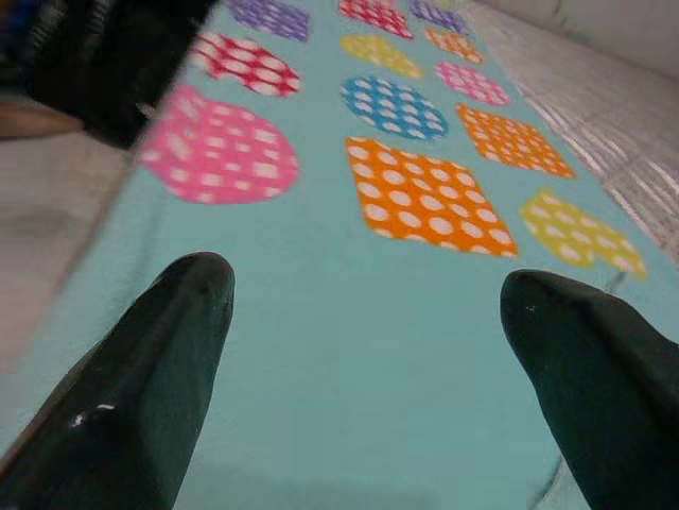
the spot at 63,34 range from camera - 84 cm.
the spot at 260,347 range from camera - 21 cm.
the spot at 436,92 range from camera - 57 cm.
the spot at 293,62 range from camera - 49 cm.
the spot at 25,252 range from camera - 72 cm.
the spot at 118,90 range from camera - 87 cm.
